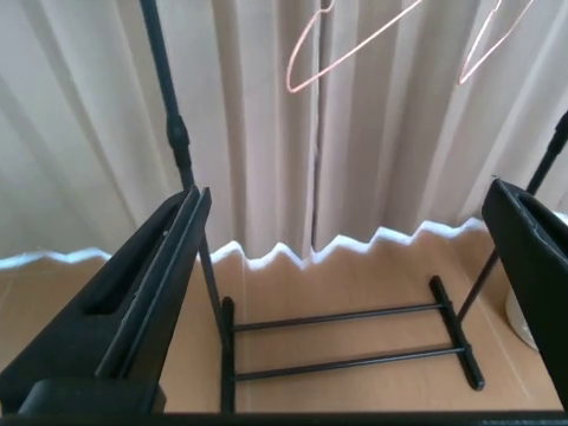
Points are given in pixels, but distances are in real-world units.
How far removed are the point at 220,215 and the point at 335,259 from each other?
1.570 ft

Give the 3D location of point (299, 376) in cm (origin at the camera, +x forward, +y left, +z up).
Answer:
(119.1, -5.1, -50.5)

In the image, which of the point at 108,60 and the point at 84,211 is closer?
the point at 108,60

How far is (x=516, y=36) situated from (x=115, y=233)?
1405 mm

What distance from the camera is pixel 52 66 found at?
0.961 meters

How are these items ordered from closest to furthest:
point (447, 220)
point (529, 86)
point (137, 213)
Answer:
point (529, 86)
point (137, 213)
point (447, 220)

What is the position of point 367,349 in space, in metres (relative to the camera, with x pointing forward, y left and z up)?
(1.246, -0.274, -0.447)

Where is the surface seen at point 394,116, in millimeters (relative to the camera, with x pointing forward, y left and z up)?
(1121, -327, 285)

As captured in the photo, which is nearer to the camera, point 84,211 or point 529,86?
point 529,86

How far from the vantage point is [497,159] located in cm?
131.9

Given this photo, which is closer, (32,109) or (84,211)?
(32,109)

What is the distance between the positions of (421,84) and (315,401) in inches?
38.50

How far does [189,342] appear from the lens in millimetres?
1283

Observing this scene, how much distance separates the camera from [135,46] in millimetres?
930

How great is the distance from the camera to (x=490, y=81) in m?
1.098

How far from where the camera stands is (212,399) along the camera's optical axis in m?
1.150

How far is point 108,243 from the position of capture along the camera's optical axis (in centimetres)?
145.2

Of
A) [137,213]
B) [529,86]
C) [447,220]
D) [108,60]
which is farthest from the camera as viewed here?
[447,220]

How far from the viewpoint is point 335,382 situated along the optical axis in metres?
1.175

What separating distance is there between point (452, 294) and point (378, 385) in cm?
46.0

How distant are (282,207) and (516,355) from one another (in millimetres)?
926

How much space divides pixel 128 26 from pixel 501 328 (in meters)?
1.425

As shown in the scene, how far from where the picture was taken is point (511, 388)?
1133mm
